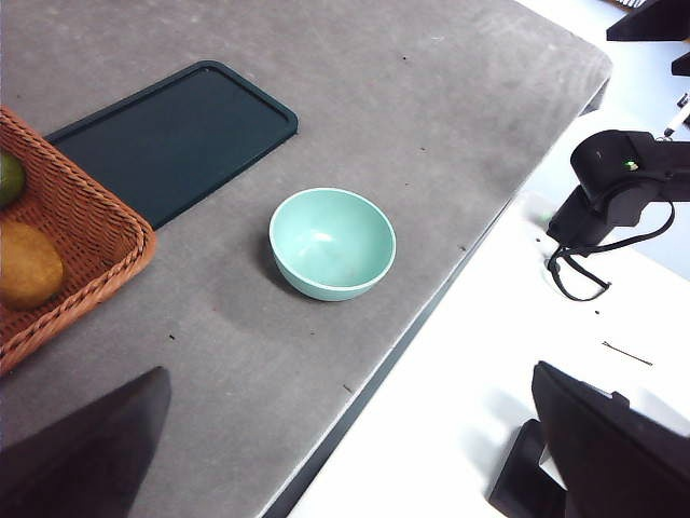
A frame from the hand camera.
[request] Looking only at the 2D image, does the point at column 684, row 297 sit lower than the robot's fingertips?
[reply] no
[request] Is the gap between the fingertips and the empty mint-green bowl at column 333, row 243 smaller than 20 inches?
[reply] yes
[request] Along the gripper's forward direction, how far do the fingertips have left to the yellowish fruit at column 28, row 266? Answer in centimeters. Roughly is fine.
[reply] 25
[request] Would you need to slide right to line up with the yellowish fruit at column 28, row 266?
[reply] no
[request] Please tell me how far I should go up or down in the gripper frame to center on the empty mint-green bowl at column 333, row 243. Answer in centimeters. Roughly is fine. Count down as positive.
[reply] 9
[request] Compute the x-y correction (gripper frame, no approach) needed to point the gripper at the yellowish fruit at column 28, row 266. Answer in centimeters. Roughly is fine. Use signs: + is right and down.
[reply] (-25, 7)
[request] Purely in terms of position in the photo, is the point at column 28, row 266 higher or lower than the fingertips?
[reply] higher
